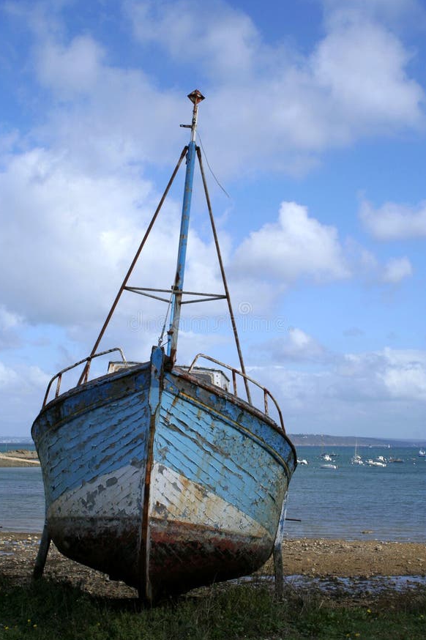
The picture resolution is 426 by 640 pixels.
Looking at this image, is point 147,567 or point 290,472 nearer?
point 147,567

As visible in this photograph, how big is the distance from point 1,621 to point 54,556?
22.4 ft

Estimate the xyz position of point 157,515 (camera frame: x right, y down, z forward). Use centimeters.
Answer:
(-64, 225, 698)

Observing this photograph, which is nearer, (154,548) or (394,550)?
(154,548)

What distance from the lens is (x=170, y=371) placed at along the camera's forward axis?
7236 mm

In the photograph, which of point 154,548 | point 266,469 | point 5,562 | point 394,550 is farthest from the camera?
point 394,550

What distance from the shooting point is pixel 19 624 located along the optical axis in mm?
7235

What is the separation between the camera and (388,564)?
13797mm

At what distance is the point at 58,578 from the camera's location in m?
9.97

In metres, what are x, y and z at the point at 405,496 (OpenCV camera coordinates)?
(12.18, 11.18, 38.42)

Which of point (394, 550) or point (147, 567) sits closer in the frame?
point (147, 567)

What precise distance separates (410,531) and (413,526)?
1669 mm

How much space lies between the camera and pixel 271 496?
332 inches

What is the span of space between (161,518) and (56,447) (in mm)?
1999

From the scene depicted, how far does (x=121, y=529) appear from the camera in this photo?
709cm

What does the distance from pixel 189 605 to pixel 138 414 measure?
2.60 metres

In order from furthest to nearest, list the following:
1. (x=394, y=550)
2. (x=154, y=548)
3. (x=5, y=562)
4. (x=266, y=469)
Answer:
(x=394, y=550) → (x=5, y=562) → (x=266, y=469) → (x=154, y=548)

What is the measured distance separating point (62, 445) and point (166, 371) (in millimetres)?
1947

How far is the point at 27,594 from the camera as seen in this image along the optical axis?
818cm

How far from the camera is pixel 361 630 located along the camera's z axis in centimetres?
735

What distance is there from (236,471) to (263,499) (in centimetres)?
83

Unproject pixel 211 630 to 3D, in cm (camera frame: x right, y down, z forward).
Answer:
(-1, 360, 706)

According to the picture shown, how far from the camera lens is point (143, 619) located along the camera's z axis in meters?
7.07
